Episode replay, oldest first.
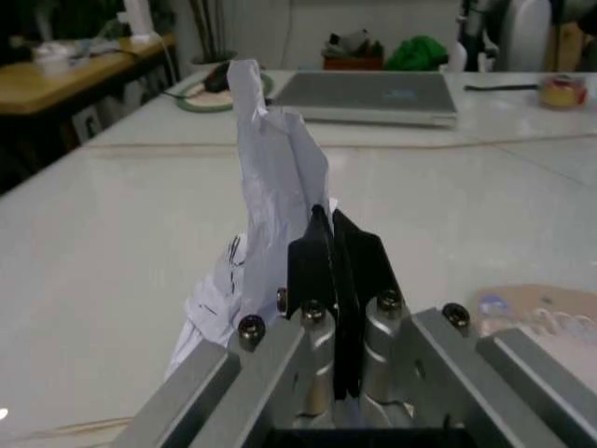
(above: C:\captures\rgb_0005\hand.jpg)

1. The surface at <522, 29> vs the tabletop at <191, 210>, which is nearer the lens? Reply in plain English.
The tabletop at <191, 210> is closest.
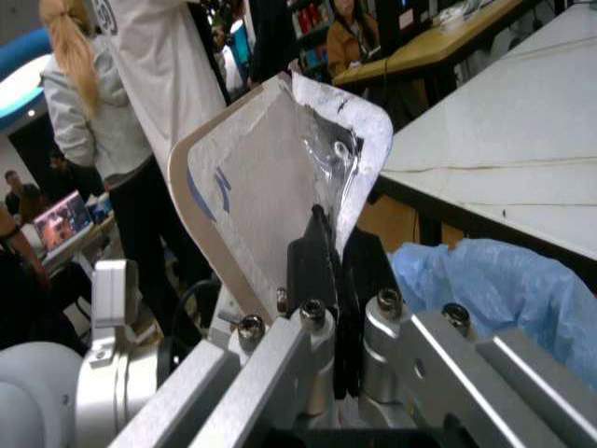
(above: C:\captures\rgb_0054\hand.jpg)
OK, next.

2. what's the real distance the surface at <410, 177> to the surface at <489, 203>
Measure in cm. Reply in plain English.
Straight line: 15.6cm.
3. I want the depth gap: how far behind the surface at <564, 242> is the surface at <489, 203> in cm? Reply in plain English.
Roughly 8.3cm.
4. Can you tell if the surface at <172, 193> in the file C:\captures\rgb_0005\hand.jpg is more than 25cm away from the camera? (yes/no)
yes
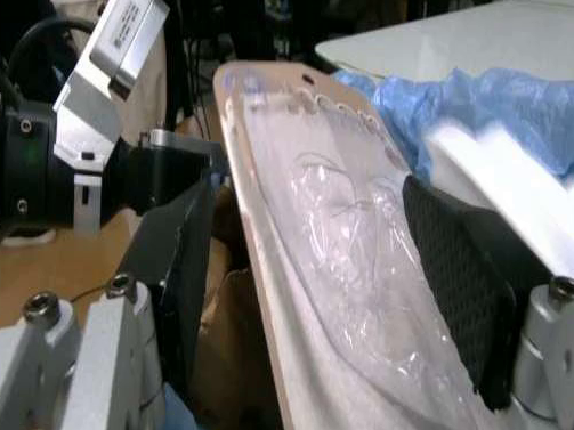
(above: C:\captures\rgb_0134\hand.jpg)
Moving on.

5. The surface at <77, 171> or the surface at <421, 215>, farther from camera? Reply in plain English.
It's the surface at <77, 171>.
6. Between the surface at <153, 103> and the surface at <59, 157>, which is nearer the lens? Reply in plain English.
It looks like the surface at <59, 157> is nearer.
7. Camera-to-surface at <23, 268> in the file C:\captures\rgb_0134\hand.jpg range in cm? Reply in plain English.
Maybe 152.7cm.
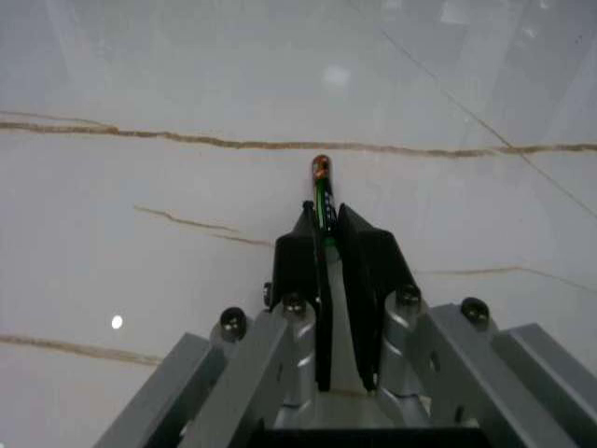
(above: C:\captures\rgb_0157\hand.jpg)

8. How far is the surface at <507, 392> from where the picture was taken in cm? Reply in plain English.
It's roughly 5.7cm from the lens.
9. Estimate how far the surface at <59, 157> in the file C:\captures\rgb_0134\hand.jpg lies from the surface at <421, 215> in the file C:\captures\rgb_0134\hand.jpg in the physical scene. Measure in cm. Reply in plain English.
Roughly 16.5cm.
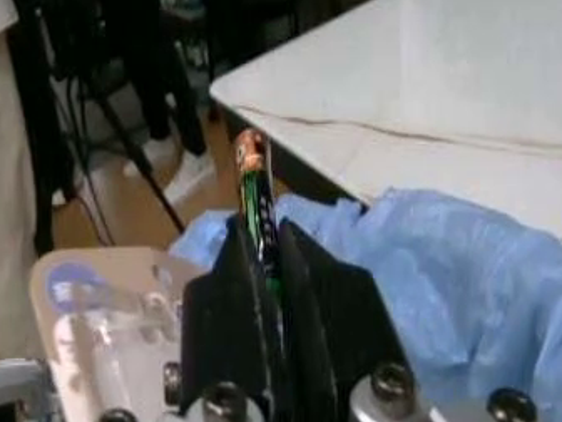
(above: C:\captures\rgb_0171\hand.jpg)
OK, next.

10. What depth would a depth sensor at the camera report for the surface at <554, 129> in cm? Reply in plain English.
38.8cm from the camera.
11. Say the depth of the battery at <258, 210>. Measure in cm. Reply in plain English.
Around 13.7cm.
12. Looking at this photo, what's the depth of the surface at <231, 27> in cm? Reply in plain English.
I'd estimate 222.0cm.
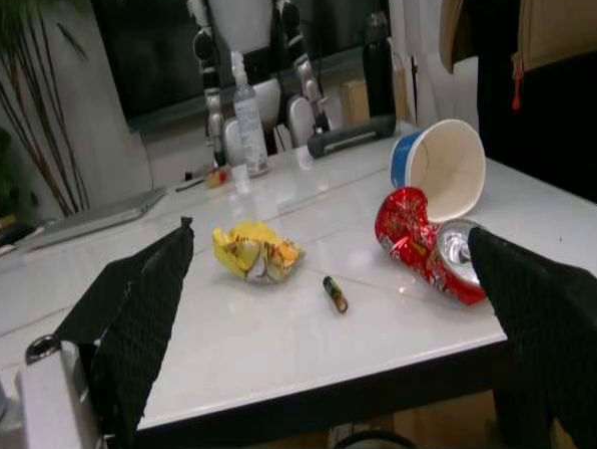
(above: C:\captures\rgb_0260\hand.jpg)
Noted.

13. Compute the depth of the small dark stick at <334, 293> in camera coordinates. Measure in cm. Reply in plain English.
About 27.7cm from the camera.
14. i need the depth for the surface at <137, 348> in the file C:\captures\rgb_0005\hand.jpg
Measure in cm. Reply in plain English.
Approximately 23.0cm.
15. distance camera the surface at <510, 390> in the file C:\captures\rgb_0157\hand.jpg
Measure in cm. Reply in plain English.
About 5.8cm.
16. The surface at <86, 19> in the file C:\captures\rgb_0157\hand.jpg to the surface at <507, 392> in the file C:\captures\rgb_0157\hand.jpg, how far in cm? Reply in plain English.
Straight line: 27.6cm.
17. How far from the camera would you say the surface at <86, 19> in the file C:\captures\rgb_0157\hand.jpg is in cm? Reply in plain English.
Around 21.2cm.
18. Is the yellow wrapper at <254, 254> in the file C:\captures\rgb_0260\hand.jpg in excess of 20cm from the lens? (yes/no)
yes
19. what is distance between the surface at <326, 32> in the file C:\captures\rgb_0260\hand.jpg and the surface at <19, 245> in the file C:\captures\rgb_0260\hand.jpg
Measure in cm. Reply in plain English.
The distance is about 192.3cm.
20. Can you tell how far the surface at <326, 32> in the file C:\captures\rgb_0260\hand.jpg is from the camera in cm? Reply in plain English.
About 218.6cm from the camera.
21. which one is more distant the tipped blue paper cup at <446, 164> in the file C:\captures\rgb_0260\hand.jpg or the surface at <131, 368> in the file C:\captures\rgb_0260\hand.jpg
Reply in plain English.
The tipped blue paper cup at <446, 164> in the file C:\captures\rgb_0260\hand.jpg is the more distant one.
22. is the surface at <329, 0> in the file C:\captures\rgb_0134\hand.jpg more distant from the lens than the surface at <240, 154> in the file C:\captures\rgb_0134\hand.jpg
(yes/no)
yes
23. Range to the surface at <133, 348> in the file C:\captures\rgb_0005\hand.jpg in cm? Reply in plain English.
Roughly 23.1cm from the viewpoint.
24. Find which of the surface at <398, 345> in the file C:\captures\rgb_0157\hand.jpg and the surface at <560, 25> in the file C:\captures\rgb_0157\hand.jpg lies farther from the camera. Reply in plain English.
Farther: the surface at <560, 25> in the file C:\captures\rgb_0157\hand.jpg
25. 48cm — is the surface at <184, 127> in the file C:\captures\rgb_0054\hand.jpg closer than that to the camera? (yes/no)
no
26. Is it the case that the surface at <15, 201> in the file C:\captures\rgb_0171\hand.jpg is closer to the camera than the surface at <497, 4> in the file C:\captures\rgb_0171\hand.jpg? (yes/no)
no
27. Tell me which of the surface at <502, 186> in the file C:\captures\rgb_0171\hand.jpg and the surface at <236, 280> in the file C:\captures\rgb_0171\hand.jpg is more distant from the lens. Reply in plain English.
Probably the surface at <502, 186> in the file C:\captures\rgb_0171\hand.jpg.
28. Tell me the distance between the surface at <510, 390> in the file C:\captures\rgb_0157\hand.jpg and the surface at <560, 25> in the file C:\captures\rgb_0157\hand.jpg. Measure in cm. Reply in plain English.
Roughly 25.1cm in a straight line.
